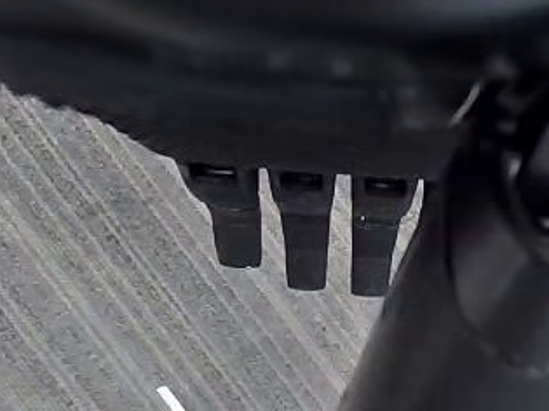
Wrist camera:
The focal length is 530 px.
the spot at pixel (372, 98) distance to camera (inches): 2.2
the spot at pixel (321, 105) distance to camera (inches): 2.4
the spot at pixel (110, 359) distance to camera (inches): 21.5
